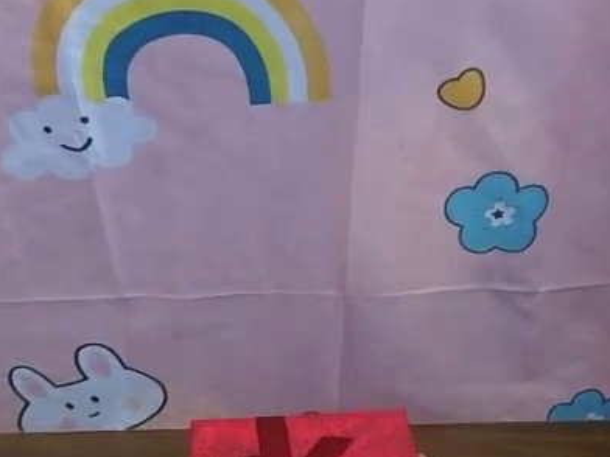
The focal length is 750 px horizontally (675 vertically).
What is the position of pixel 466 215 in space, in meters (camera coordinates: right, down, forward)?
(0.128, -0.011, 0.585)

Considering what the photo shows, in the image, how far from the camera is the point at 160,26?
502mm

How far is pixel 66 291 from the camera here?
1.976ft

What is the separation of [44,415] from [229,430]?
0.244 metres

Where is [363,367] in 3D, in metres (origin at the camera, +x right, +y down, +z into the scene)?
(0.051, 0.135, 0.642)

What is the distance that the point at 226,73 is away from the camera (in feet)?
1.696

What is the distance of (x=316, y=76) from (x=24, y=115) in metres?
0.194

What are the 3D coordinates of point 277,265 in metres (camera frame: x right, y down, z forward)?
(-0.021, 0.032, 0.587)

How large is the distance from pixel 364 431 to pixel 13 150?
320 mm

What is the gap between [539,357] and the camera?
663mm

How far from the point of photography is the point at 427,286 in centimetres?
60.6

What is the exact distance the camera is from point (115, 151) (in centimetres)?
54.1

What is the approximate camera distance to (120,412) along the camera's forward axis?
2.180 feet

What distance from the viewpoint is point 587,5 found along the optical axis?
0.524 metres

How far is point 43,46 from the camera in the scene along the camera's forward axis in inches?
19.67
